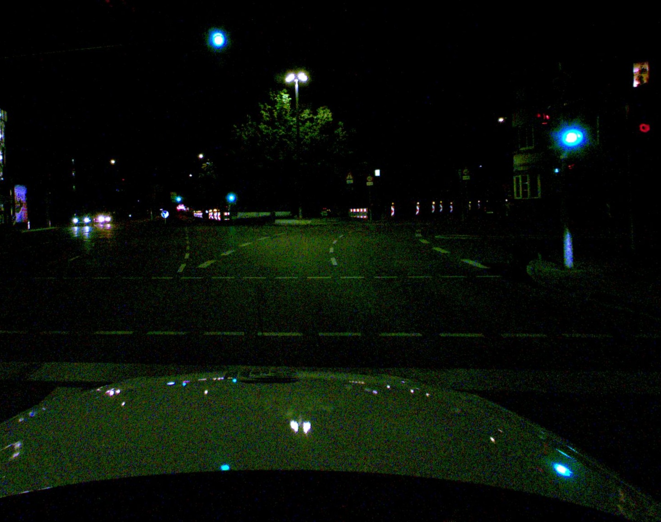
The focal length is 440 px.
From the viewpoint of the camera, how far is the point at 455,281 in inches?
361

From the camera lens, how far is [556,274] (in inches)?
386

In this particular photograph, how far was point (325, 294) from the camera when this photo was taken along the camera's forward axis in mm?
7790

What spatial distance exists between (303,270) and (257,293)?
2652 millimetres

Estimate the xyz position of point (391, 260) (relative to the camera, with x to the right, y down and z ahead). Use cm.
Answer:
(157, -5, 1236)

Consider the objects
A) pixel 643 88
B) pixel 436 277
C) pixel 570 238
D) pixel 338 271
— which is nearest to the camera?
pixel 436 277

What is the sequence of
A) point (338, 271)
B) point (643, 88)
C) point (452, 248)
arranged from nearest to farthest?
point (338, 271) < point (452, 248) < point (643, 88)

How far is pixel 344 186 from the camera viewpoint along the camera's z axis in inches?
1696

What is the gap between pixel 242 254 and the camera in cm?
1415

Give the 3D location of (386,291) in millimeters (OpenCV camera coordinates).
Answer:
(936, 507, 8157)

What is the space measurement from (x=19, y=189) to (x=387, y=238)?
115ft

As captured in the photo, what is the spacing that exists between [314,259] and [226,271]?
297 centimetres

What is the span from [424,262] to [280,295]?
17.7 feet

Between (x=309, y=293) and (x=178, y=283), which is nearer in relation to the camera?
(x=309, y=293)

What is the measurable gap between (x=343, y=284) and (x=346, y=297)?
1084mm

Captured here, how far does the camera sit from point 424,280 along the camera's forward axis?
931 cm

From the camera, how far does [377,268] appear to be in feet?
35.6

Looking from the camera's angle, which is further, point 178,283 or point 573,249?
point 573,249

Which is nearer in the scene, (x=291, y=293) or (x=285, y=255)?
(x=291, y=293)

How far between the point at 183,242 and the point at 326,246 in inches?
283

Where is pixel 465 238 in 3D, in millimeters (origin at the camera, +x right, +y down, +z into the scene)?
(5076, -919, 18273)

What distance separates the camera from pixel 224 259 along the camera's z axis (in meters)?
12.6

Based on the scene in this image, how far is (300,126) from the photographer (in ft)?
147
